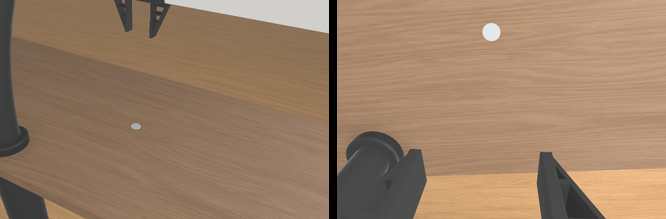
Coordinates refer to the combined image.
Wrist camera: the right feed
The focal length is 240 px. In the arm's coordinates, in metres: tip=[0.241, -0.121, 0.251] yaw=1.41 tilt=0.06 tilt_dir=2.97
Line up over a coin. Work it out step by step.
Coin: at (491, 32)
Spot straight below the gripper: (497, 40)
Offset right in the image ≈ -0.009 m
Offset up in the image ≈ 0.013 m
Image right, in the arm's axes = (cos(yaw), sin(yaw)) = (cos(1.41), sin(1.41)) = (0.160, 0.987)
Image up, in the arm's axes = (-sin(yaw), cos(yaw)) = (-0.987, 0.160)
Move = offset right × image right + offset up × image up = -0.009 × (0.160, 0.987) + 0.013 × (-0.987, 0.160) = (-0.014, -0.007) m
Target = tip + move = (0.241, -0.121) + (-0.014, -0.007) = (0.227, -0.128) m
Length of the move = √((-0.014)² + (-0.007)²) = 0.016 m
Already lined up (within 0.02 m)? 0.016 < 0.02, so yes
